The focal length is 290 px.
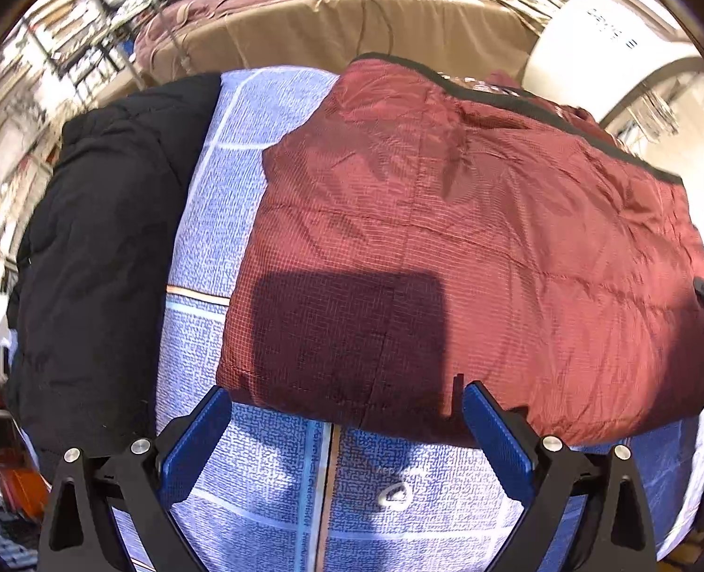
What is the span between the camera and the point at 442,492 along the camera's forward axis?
6.57 inches

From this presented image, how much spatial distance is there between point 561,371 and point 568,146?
0.17 metres

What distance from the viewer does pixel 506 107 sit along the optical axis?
0.579 feet

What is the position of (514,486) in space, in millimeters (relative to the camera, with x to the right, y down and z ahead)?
(48, 58, 59)

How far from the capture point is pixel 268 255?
0.14 metres

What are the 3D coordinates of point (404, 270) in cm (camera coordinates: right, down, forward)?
(2.5, -0.7, 13.5)

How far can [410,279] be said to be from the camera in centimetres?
13.4

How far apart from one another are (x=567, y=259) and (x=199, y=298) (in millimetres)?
263

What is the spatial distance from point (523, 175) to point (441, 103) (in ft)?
0.27

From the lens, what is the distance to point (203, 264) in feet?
0.71

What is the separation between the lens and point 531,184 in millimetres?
155

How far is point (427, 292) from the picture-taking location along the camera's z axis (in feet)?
0.43

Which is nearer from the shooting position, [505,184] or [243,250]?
[505,184]

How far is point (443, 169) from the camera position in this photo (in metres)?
0.15

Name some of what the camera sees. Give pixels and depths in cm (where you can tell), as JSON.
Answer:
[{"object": "black coat", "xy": [98, 248]}, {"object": "maroon jacket", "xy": [465, 248], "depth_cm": 13.7}, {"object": "blue sheet", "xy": [263, 484], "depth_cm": 17.1}]

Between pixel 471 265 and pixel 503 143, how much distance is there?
11.3cm

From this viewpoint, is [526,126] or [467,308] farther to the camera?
[526,126]
